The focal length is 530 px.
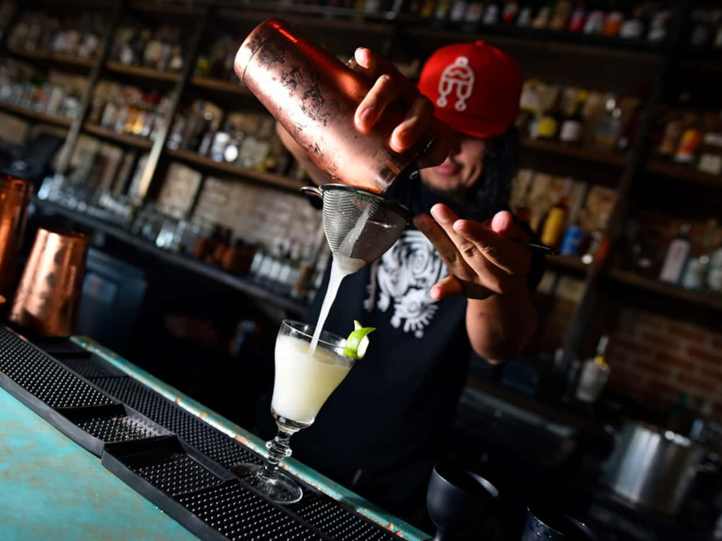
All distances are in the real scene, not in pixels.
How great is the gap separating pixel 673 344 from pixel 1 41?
229 inches

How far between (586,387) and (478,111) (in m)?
1.65

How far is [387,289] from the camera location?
152cm

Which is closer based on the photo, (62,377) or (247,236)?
(62,377)

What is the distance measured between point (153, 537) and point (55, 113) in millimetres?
4928

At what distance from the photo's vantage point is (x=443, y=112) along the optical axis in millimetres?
1423

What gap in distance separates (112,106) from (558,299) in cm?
379

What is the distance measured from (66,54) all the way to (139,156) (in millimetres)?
1103

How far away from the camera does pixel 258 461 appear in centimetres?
96

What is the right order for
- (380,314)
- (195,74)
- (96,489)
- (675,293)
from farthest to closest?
(195,74) → (675,293) → (380,314) → (96,489)

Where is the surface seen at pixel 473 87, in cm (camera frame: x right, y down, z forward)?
(30, -48, 142)

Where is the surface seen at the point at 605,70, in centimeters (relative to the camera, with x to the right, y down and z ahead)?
(134, -110, 294)

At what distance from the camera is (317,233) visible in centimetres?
375

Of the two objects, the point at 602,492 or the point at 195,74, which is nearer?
the point at 602,492

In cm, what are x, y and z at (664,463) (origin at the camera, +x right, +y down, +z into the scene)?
(115, 73, 204)

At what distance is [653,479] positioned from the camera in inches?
80.9

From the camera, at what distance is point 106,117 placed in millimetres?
4398

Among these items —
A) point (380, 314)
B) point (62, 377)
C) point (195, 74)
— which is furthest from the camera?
point (195, 74)

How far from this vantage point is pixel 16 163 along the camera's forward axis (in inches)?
162

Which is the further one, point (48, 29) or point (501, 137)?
point (48, 29)

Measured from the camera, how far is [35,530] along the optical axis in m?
0.60

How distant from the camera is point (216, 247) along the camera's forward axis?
349 centimetres

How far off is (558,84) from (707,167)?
1060 mm
